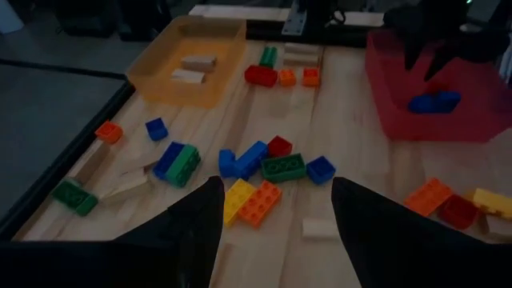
If the end effector should aim straight at the yellow brick near (238,193), what in-plane move is needed?

Lining up the fingers on the yellow brick near (238,193) means moving them 0.038 m to the left and 0.135 m down.

Sideways, where's the blue block near (321,169) compared to the fingertips?

In the left-right direction, the blue block near (321,169) is displaced from the claw by 0.083 m to the right.

Sideways adjustment for the blue brick near (155,126)?

The side-to-side move that centers the gripper on the blue brick near (155,126) is 0.194 m to the left.

